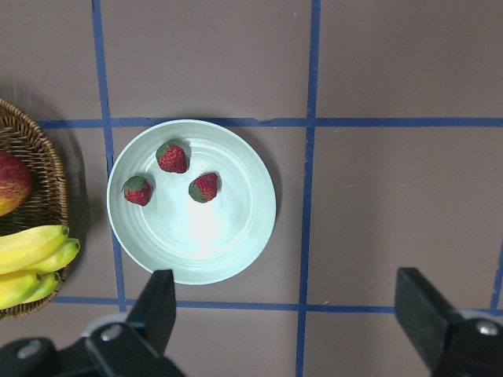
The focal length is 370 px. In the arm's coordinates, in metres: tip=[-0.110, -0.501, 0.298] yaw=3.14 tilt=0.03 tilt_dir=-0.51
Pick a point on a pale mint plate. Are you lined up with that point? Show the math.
Pale mint plate: at (236, 252)
Spot straight below the gripper: (278, 174)
Offset right in the picture ≈ -0.054 m
Offset up in the picture ≈ -0.096 m
Picture right, in the arm's axes = (cos(yaw), sin(yaw)) = (cos(3.14), sin(3.14)) = (-1.000, 0.002)
Picture up, in the arm's axes = (-sin(yaw), cos(yaw)) = (-0.002, -1.000)
Move = offset right · picture right + offset up · picture up = -0.054 · (-1.000, 0.002) + (-0.096) · (-0.002, -1.000) = (0.054, 0.096) m
Target = tip + move = (-0.110, -0.501) + (0.054, 0.096) = (-0.056, -0.405) m
Length of the move = √(0.054² + 0.096²) = 0.110 m
Lined up (within 0.02 m)? 0.110 ≥ 0.02, so no
